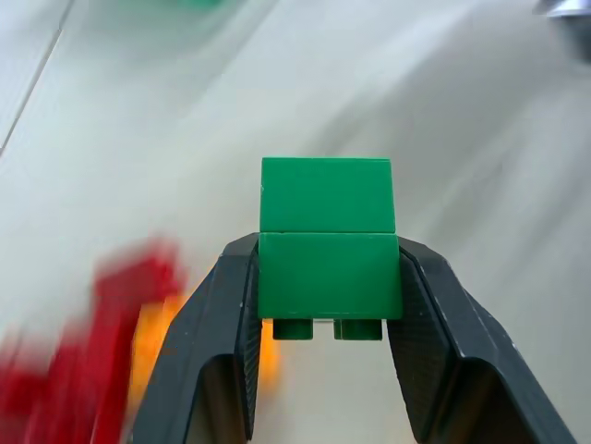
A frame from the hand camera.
What's the camera depth reading for the green block seen at [328, 244]?
Its depth is about 0.083 m.
Camera distance of the point at [79, 355]?
Approximately 0.162 m.
Looking at this photo, what's the depth of the point at [333, 93]?
0.252 m from the camera.
Depth-wise, which is further back, the point at [247, 243] or the point at [24, 112]?
That would be the point at [24, 112].
